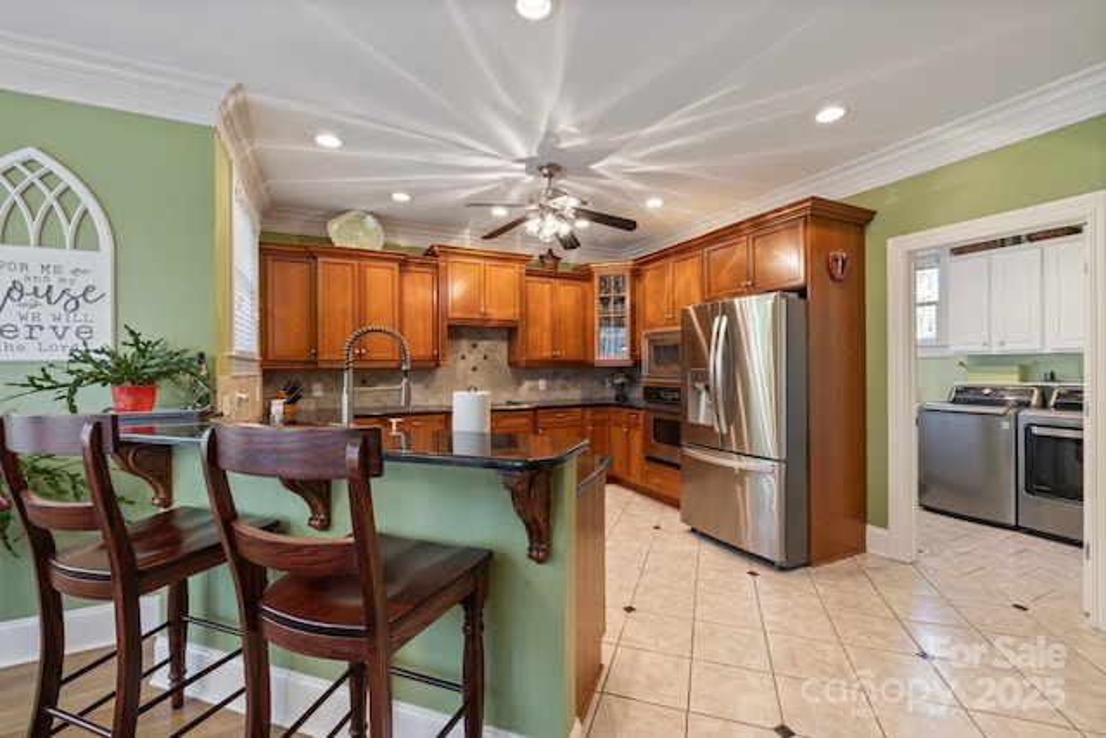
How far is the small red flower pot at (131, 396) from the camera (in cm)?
197.4
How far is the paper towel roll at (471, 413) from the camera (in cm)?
165.8
